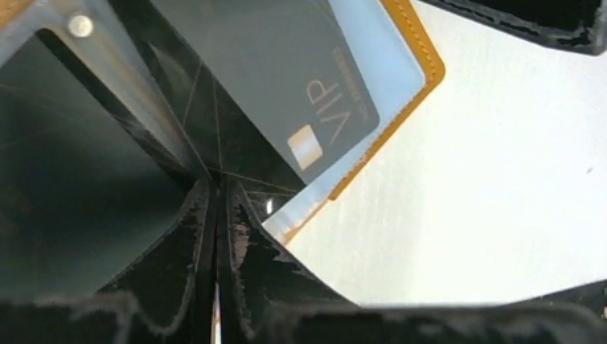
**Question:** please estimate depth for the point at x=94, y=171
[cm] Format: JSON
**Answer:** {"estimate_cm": 13.3}

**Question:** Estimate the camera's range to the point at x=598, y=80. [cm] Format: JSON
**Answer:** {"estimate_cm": 24.7}

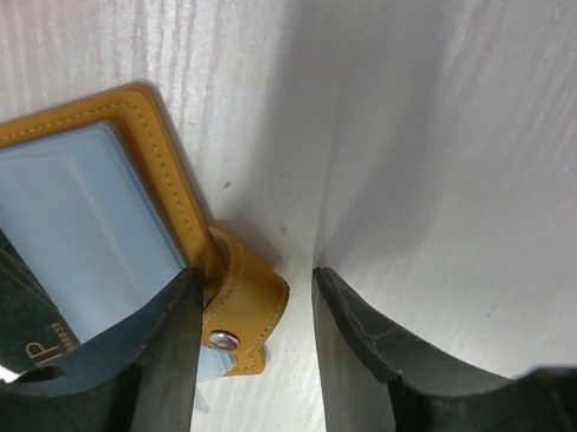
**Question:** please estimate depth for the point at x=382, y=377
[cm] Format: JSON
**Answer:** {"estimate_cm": 7.1}

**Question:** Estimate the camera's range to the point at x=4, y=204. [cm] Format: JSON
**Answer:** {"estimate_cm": 15.1}

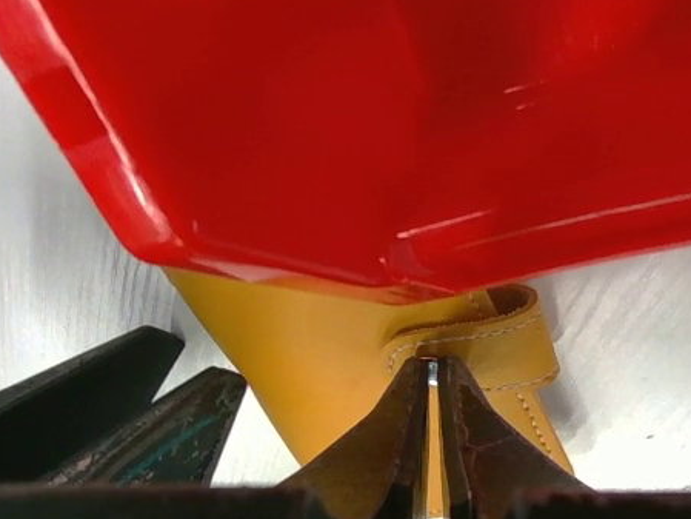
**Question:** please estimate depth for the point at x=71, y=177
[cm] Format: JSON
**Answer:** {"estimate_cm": 18.3}

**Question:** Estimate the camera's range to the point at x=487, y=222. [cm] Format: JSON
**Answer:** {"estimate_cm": 9.8}

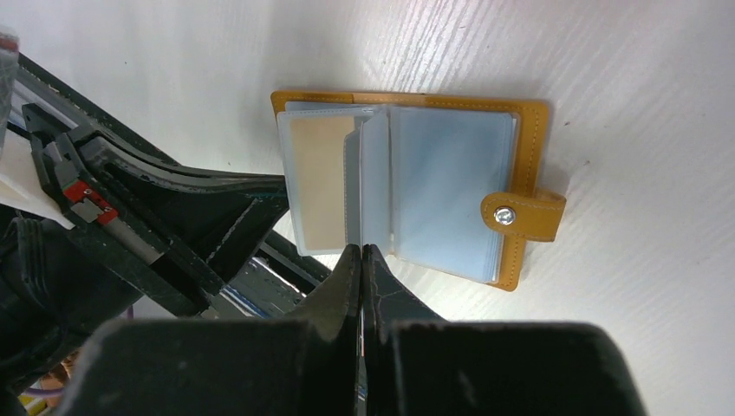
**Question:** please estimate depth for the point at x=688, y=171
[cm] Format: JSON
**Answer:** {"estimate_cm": 15.6}

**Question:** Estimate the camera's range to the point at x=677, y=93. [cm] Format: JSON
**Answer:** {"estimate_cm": 14.7}

